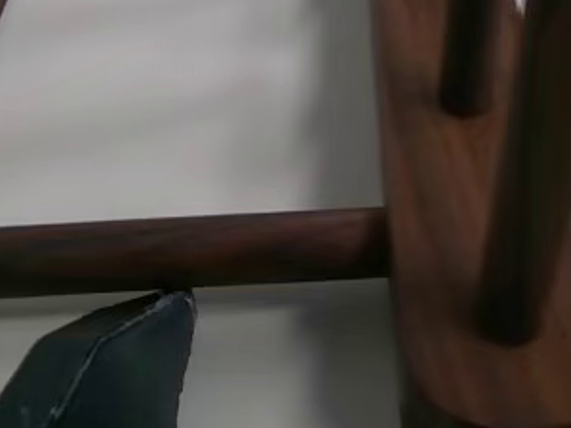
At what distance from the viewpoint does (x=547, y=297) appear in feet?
0.240

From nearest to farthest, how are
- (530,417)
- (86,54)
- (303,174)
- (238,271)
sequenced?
(530,417), (238,271), (303,174), (86,54)

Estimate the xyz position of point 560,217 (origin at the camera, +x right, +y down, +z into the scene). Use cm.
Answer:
(2.5, 0.0, 6.5)

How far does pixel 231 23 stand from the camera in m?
0.155

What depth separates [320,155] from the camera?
127 mm

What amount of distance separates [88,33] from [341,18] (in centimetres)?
5.1

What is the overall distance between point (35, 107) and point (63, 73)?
0.010 meters

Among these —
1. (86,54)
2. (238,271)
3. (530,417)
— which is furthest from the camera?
(86,54)

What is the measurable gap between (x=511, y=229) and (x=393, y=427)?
0.037m

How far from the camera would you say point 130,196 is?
0.126 m

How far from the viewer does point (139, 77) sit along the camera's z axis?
0.483 feet

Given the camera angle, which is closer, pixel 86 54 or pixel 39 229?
pixel 39 229

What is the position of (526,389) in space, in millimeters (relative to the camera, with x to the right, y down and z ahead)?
(24, 18, 72)

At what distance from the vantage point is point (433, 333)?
3.03 inches

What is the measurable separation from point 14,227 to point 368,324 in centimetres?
4.9

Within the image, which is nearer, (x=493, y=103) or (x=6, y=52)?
(x=493, y=103)

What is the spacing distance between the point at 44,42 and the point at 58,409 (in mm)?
110

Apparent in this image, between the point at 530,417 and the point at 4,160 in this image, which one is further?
the point at 4,160

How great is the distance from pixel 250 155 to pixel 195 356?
39 millimetres

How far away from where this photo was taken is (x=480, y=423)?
0.231 ft

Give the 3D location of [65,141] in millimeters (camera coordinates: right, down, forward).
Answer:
(-38, -12, 138)

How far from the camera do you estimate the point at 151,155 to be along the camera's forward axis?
5.19 inches

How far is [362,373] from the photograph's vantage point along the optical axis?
0.099 m
